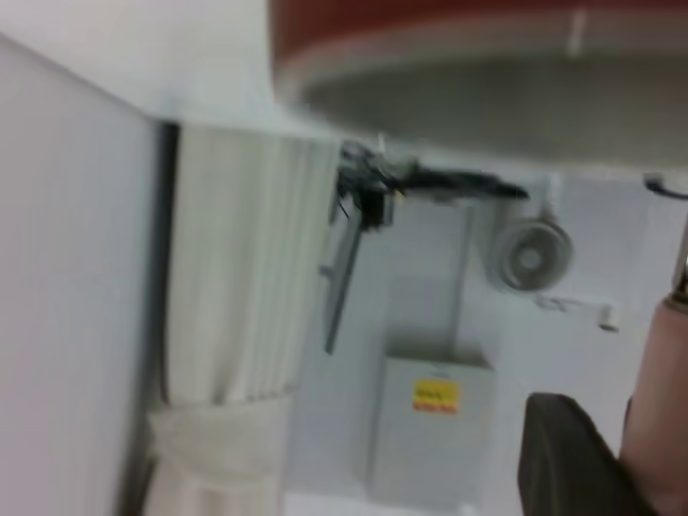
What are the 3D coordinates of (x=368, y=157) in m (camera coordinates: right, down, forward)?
(0.061, -0.217, 1.338)

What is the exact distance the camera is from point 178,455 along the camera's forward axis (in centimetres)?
73.6

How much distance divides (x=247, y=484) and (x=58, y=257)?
35.9cm

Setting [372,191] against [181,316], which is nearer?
[181,316]

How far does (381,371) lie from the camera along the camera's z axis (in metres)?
2.94

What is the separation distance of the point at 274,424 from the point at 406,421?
2.23 meters

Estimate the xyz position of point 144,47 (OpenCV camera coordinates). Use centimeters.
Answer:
(-12.0, -13.3, 40.7)

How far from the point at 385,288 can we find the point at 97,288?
2371 mm

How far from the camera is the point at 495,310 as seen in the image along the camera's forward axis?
2.88 meters

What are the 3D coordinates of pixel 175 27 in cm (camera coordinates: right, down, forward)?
(-8.7, -12.7, 35.4)

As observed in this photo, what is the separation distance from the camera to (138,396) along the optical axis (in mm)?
753

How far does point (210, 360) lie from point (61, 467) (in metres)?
0.19

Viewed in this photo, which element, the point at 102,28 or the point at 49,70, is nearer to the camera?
the point at 102,28

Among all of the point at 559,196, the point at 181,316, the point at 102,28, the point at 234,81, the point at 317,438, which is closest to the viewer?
the point at 102,28

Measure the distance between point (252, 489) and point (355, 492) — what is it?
7.687ft

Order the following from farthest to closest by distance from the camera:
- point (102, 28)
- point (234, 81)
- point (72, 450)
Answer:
point (72, 450), point (234, 81), point (102, 28)

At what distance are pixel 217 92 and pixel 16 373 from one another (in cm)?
26.2

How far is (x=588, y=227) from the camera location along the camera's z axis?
258.5 centimetres

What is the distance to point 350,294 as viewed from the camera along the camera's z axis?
2.95 m

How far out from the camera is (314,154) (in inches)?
29.62

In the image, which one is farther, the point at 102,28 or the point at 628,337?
the point at 628,337

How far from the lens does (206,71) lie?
448 mm

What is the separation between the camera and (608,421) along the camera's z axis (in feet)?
9.33
